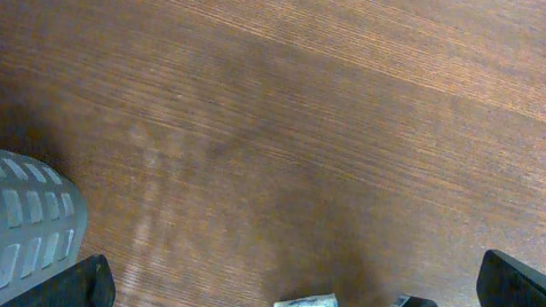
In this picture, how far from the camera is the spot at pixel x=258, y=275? It's roughly 0.332 meters from the lens.
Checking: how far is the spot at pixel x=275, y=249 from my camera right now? Close to 0.333 meters.
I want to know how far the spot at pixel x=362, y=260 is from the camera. About 0.331 meters.
